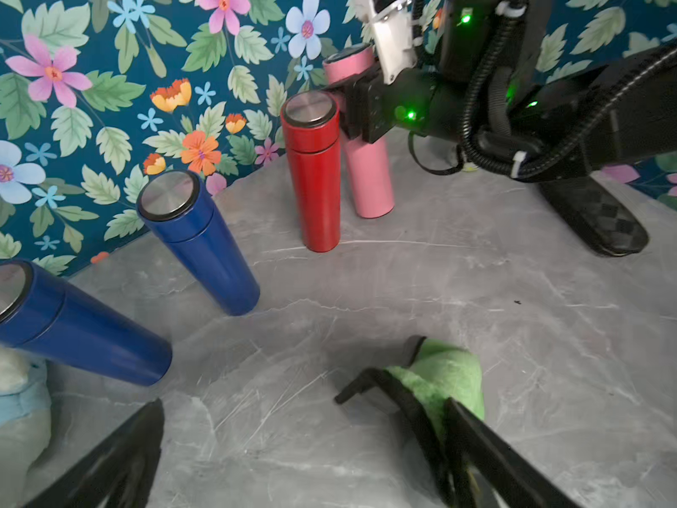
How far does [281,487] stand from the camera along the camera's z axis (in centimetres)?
31.7

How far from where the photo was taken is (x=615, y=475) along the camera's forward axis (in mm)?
330

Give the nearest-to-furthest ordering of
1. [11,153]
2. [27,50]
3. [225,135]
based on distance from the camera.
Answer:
[27,50] < [11,153] < [225,135]

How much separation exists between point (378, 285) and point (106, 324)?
13.70 inches

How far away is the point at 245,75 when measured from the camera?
1.543ft

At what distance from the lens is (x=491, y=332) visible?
1.333 feet

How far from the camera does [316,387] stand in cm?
36.9

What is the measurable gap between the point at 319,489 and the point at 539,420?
0.264 metres

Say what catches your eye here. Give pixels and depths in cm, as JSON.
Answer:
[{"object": "pink thermos", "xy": [370, 175], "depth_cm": 42.3}]

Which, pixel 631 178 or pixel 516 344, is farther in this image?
pixel 631 178

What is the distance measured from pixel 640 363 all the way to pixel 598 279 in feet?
0.349

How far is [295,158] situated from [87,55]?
0.991 feet

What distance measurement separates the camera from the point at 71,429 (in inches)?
13.38

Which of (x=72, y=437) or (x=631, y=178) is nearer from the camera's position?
(x=72, y=437)

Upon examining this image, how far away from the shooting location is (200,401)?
1.182 ft

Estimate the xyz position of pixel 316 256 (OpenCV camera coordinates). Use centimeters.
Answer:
(-4.0, 0.4, 47.2)

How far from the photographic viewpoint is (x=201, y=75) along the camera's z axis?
42.7 centimetres

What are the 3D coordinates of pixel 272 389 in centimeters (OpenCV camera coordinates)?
(-8.9, 16.8, 36.8)
